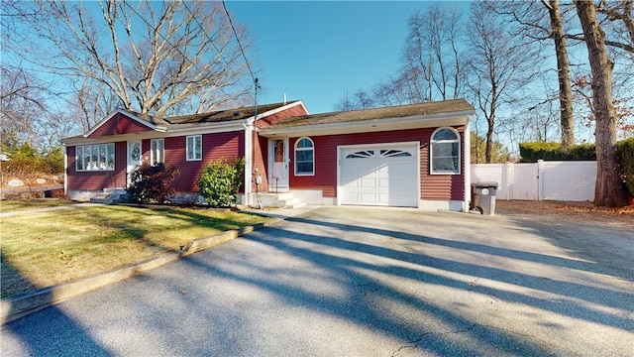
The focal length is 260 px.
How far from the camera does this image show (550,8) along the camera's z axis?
33.9 feet

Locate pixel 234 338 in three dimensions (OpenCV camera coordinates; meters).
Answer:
(-0.70, 1.36, 2.17)

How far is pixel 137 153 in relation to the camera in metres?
12.5

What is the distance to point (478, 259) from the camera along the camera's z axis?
4066mm

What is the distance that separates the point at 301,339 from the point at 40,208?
11654 mm

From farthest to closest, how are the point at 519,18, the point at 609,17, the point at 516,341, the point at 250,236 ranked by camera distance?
the point at 519,18 → the point at 609,17 → the point at 250,236 → the point at 516,341

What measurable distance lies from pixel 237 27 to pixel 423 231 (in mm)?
22656

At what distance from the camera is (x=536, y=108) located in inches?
476

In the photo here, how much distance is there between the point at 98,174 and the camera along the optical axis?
13.5 metres

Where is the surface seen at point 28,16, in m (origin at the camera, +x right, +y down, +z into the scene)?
(-6.49, -3.64, 5.77)

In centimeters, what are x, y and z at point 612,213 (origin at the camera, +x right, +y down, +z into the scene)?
(919, 109, 796)

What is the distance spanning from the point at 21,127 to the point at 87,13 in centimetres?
1505

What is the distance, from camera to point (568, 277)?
11.1 ft

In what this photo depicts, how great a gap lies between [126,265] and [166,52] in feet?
71.8

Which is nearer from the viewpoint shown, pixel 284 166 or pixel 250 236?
pixel 250 236

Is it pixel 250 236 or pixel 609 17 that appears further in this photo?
pixel 609 17

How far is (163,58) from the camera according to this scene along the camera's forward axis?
20984mm

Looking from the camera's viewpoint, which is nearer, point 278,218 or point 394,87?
point 278,218

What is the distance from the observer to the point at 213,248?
4797mm

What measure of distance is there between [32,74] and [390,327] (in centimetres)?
1061

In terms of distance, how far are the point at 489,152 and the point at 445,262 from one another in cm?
1898

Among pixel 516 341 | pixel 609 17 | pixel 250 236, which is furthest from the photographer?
pixel 609 17

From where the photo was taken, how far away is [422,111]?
882 centimetres
